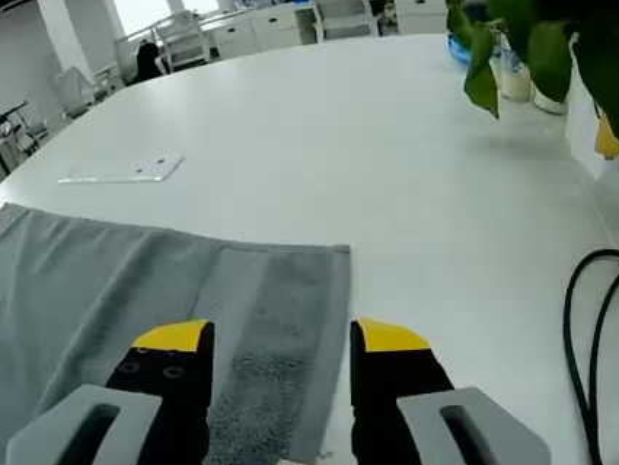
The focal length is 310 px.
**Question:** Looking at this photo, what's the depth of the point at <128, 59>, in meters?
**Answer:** 2.220 meters

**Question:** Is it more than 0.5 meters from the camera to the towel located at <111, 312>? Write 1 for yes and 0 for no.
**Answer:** 0

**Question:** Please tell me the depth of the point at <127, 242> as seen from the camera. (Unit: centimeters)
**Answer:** 27.0 centimeters

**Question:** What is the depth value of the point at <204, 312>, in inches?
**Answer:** 8.0 inches

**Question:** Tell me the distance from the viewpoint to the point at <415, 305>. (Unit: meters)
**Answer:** 0.181 meters

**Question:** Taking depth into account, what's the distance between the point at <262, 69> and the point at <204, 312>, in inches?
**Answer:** 23.6 inches

